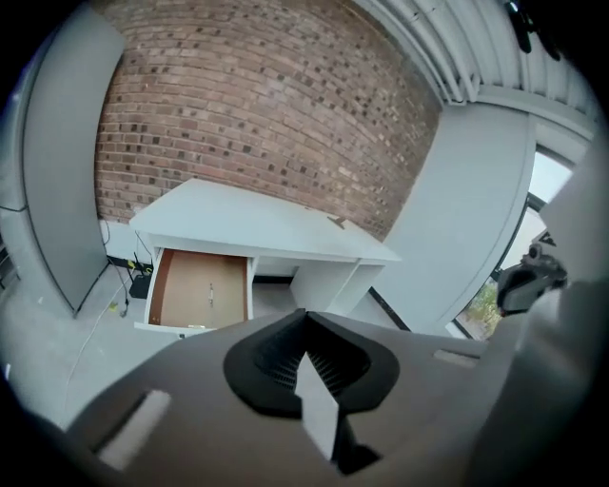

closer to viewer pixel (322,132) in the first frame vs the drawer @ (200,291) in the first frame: The drawer @ (200,291) in the first frame
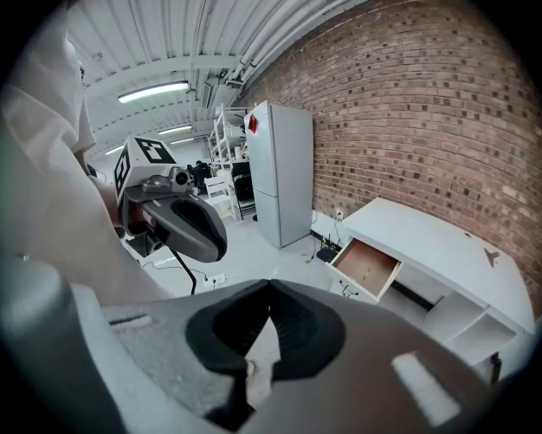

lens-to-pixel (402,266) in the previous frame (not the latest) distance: 144 cm
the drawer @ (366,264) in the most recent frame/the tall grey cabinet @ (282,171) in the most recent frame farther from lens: The tall grey cabinet
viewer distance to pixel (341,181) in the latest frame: 120 cm
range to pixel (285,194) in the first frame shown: 95 cm
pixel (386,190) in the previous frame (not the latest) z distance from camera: 128 cm
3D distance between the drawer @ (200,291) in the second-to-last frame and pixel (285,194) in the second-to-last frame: 76 cm
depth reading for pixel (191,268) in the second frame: 137 cm
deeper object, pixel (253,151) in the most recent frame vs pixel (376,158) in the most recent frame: Pixel (253,151) in the most recent frame
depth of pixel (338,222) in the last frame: 138 cm
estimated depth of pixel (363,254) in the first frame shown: 63 cm
